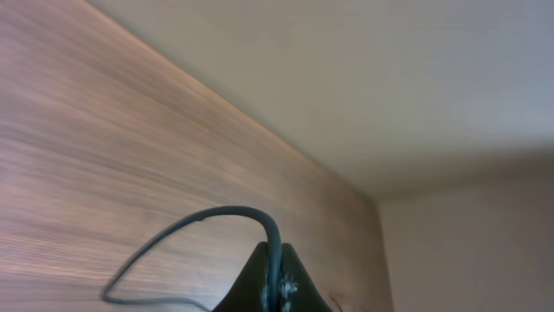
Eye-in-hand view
From the viewpoint of this shot, is the spot at (x=431, y=209) under 3000 millimetres away? Answer: Yep
From the viewpoint of this shot, is the spot at (x=312, y=59) under 240 millimetres away? Answer: Nope
From the viewpoint of this shot, is the spot at (x=129, y=195) under 600 millimetres away? Answer: Yep
From the viewpoint of this shot, is the spot at (x=519, y=143) under 400 millimetres away? Answer: Nope
From the viewpoint of this shot, is the spot at (x=91, y=202) under 100 millimetres away? Answer: Nope
